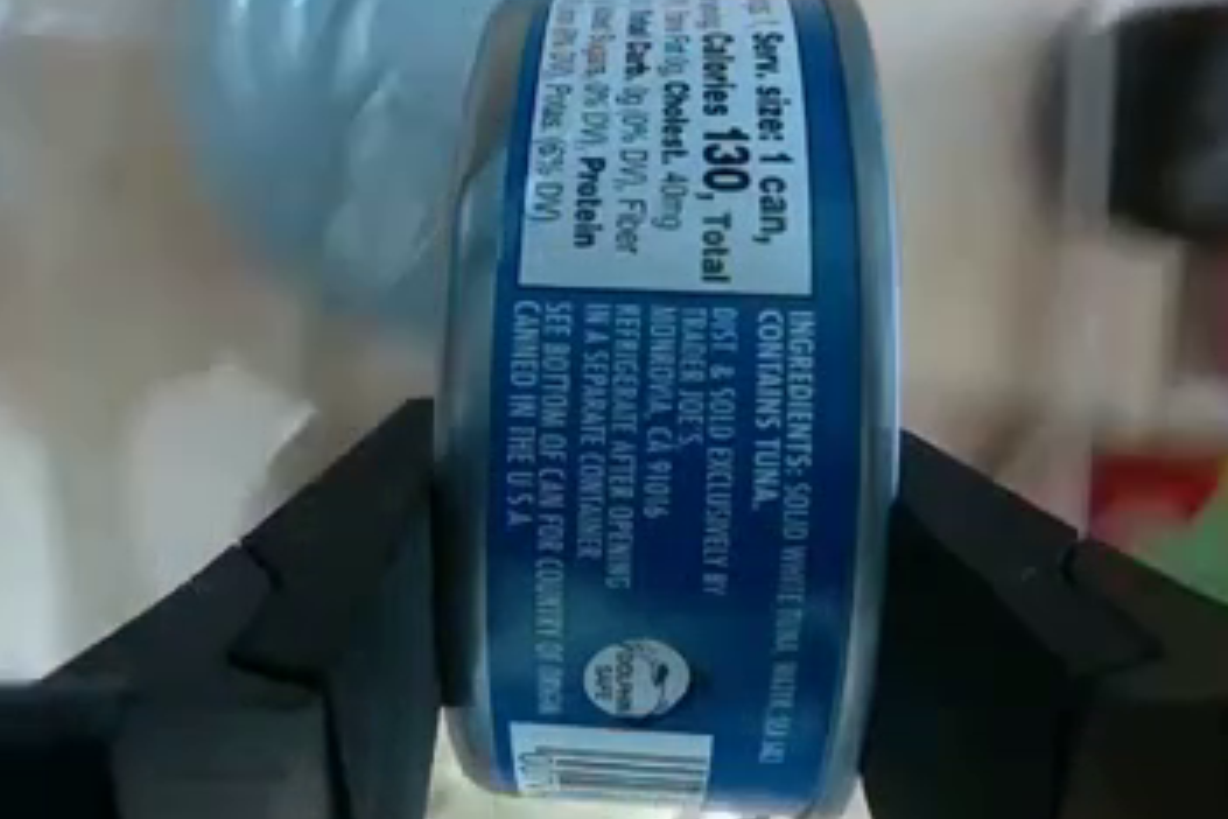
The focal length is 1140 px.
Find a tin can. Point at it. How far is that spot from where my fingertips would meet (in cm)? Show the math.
Where the fingertips would meet: at (652, 461), depth ≈ 10.9 cm
Tin can: at (666, 393), depth ≈ 8.0 cm
Forward = object depth - fingertip depth = 8.0 - 10.9 = -2.9 cm
Right of the fingertips ≈ -0.2 cm
Down from the fingertips ≈ -1.0 cm
Distance = √(forward² + right² + down²) = √((-2.9)² + (-0.2)² + (-1.0)²) = 3.1 cm
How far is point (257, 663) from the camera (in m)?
0.060
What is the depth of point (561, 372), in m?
0.081
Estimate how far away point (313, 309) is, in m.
0.206
